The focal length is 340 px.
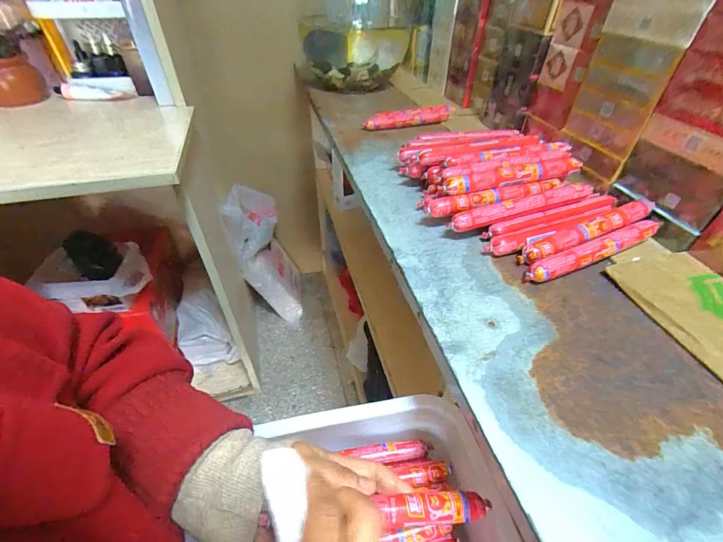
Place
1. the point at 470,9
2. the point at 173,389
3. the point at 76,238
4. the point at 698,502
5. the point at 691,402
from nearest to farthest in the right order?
the point at 698,502
the point at 691,402
the point at 173,389
the point at 470,9
the point at 76,238

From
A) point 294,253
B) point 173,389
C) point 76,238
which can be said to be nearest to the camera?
point 173,389

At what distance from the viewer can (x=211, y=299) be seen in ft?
3.41

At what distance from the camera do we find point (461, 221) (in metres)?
0.34

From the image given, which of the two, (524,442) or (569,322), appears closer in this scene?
(524,442)

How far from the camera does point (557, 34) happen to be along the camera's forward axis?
0.47 metres

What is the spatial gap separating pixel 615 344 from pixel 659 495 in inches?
4.21

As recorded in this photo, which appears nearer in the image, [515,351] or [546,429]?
[546,429]

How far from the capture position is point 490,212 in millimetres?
343

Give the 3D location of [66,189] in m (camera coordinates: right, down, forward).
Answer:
(-0.399, -0.111, 0.463)

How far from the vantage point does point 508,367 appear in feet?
0.80

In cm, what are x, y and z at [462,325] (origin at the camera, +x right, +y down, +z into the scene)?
(8.1, 4.3, 27.5)

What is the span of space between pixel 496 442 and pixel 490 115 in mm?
581

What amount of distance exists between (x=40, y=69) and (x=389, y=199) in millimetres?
828

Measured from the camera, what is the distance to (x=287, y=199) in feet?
4.13

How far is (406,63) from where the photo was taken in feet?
3.04

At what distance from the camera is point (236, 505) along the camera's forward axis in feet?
0.78

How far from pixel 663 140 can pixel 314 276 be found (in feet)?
4.21

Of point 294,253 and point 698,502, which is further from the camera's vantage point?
point 294,253

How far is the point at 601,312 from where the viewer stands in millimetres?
288

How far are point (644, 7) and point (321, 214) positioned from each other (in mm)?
991

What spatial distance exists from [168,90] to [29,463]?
2.277 ft

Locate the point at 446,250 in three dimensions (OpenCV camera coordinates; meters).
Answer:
(0.085, -0.020, 0.344)
